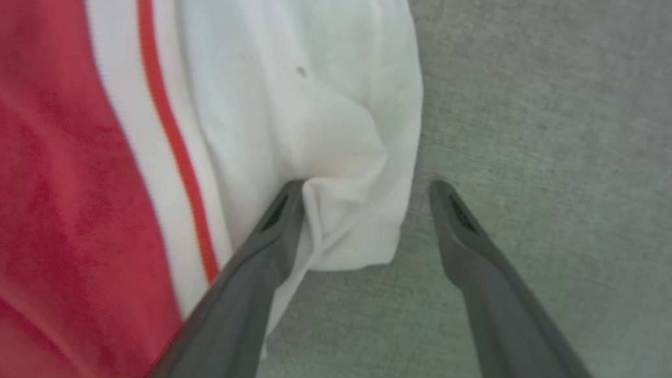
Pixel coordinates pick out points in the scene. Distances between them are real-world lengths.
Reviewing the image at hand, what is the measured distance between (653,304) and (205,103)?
7.13 inches

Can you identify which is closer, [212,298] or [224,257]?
[212,298]

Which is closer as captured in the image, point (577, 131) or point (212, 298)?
point (212, 298)

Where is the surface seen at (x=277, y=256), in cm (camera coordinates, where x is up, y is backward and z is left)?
(-1.7, -8.4, 1.5)

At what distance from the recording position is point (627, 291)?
11.1 centimetres

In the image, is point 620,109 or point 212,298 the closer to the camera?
point 212,298

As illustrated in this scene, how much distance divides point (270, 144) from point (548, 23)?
0.098 meters

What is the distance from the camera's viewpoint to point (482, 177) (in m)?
0.101

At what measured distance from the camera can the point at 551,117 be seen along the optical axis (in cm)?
9.8

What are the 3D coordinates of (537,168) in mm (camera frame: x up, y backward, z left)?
(7, -101, -69)

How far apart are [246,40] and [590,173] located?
0.123 m

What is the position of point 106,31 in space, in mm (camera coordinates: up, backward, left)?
(47, -93, 68)

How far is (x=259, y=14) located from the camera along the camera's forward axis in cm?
8.9

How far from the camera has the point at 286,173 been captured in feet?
0.327

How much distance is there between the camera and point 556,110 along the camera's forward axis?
0.097m

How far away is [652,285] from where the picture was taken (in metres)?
0.110

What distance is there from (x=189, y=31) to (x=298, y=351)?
0.110 meters

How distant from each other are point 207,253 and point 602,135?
13.9 centimetres

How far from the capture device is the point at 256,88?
0.095 m

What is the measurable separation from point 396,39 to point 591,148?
78 mm

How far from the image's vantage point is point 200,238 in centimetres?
10.5
